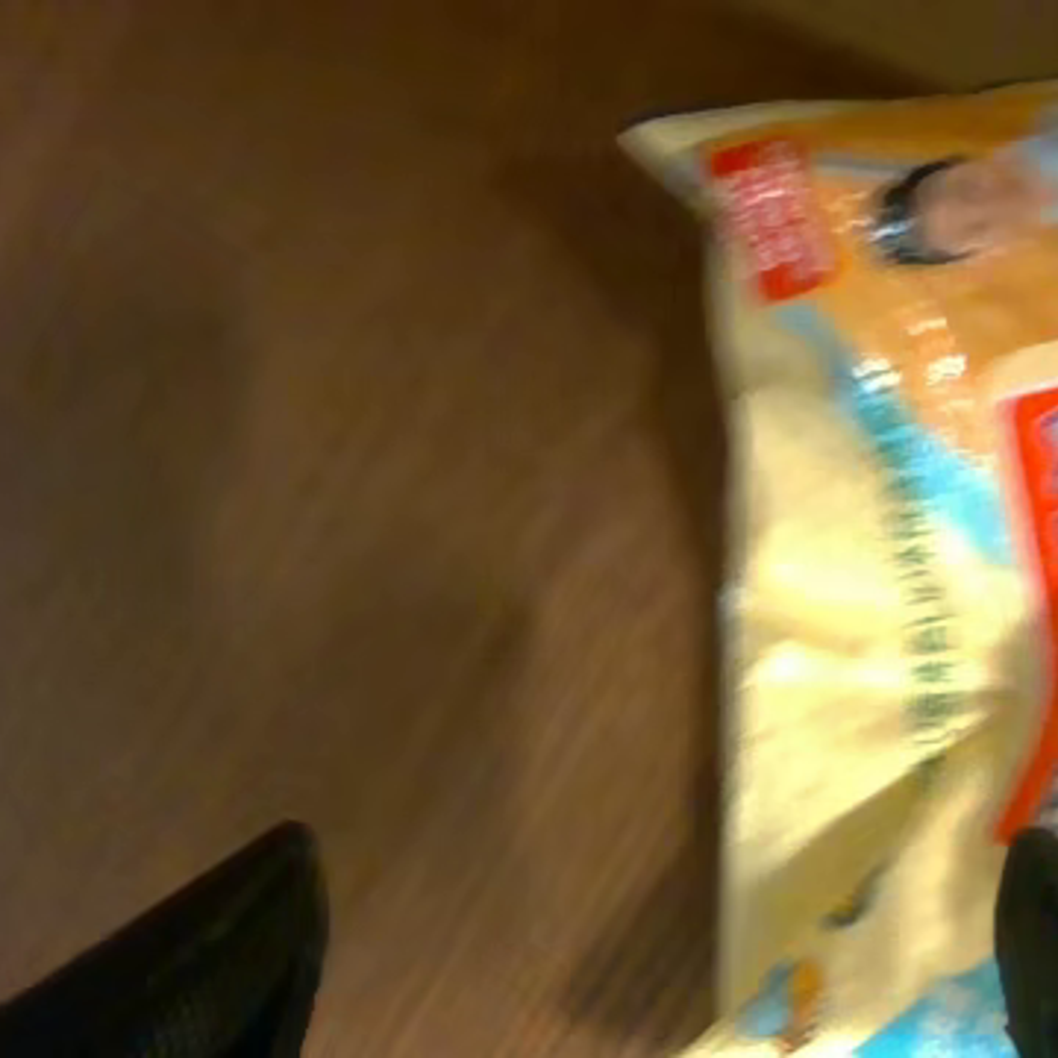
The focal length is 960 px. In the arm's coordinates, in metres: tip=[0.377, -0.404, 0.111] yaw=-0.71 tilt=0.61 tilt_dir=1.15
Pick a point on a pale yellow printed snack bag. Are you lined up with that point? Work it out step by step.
Pale yellow printed snack bag: at (1047, 274)
Where the gripper would land if lowered straight down: (747, 782)
Error right in the image ≈ 0.053 m
Error up in the image ≈ 0.085 m
Image right, in the arm's axes = (cos(yaw), sin(yaw)) = (cos(-0.71), sin(-0.71)) = (0.758, -0.652)
Image up, in the arm's axes = (-sin(yaw), cos(yaw)) = (0.652, 0.758)
Move = error right · image right + error up · image up = 0.053 · (0.758, -0.652) + 0.085 · (0.652, 0.758) = (0.096, 0.030) m
Target = tip + move = (0.377, -0.404) + (0.096, 0.030) = (0.473, -0.374) m
Distance to move = √(0.096² + 0.030²) = 0.101 m
Lined up (within 0.02 m)? 0.101 ≥ 0.02, so no
